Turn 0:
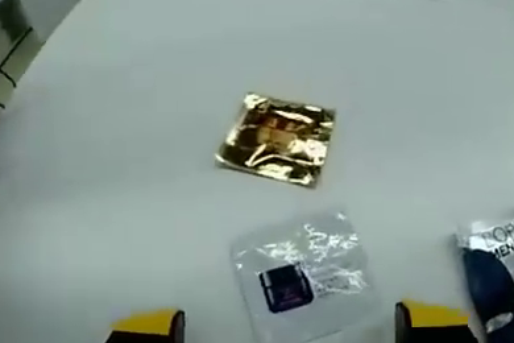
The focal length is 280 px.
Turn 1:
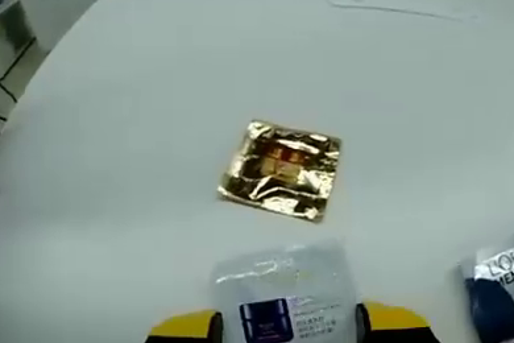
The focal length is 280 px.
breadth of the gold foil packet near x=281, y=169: 0.065 m
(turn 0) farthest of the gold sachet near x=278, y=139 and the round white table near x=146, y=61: the round white table
